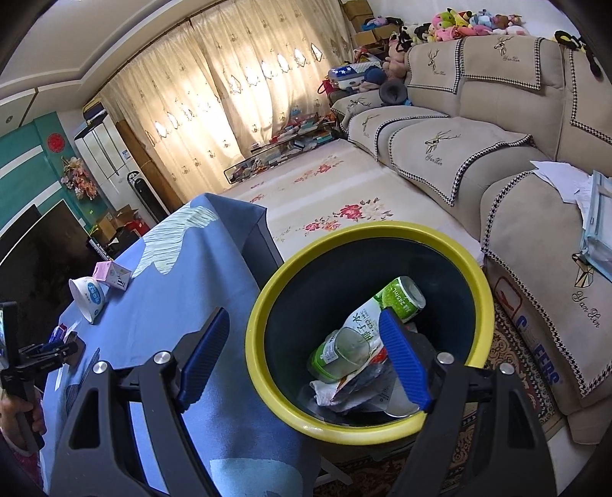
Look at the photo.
What is the direct line distance between the point at 400,171 and the point at 417,424, in m? Format: JSON Answer: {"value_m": 1.18}
Tell me which of the point at 166,256 and the point at 381,60 sits nearer to the lens. Format: JSON Answer: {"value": "point at 166,256"}
Does the point at 400,171 lie beyond 0.61 metres of the camera? Format: JSON Answer: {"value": true}
Determine whether the point at 309,196 is positioned farther from the camera than the point at 114,144. Format: JSON Answer: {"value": false}
Which is nearer in depth, the point at 165,176 or the point at 417,424? Format: JSON Answer: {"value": "point at 417,424"}
Calculate the distance from the point at 309,196 to the point at 166,256. Answer in m. Format: JSON Answer: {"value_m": 1.24}
